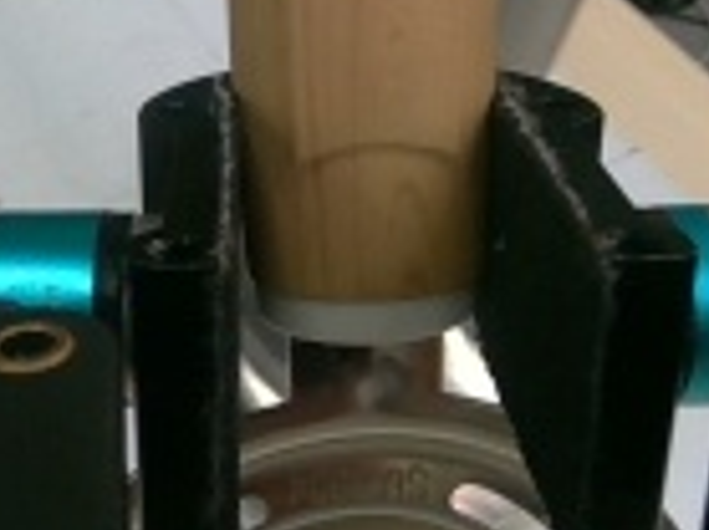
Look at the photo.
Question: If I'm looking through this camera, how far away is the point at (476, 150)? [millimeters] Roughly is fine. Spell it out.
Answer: ninety-six millimetres

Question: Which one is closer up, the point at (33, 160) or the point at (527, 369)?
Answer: the point at (527, 369)

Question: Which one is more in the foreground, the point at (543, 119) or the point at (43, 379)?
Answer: the point at (43, 379)

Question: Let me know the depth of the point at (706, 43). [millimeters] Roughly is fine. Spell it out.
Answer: one thousand five hundred seventy-seven millimetres

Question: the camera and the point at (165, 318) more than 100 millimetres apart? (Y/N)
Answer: N

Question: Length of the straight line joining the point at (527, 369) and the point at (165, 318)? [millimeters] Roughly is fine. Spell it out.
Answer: thirty-one millimetres

